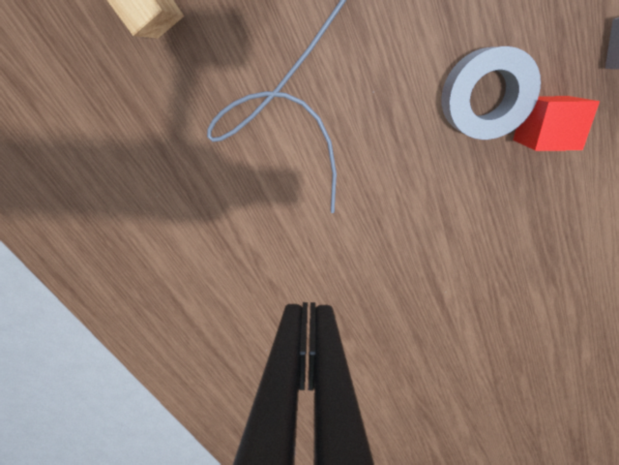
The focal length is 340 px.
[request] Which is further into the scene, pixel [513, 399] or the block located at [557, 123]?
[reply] Pixel [513, 399] is further.
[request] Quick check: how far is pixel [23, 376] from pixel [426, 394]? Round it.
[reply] Just about 87 in.
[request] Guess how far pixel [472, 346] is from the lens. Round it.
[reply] The camera is 14 in from pixel [472, 346].
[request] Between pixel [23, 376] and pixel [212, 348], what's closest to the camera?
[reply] Pixel [212, 348] is closest.
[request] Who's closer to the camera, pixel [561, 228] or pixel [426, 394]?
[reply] That's pixel [561, 228].
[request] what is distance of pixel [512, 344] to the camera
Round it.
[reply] 14 in from the camera.
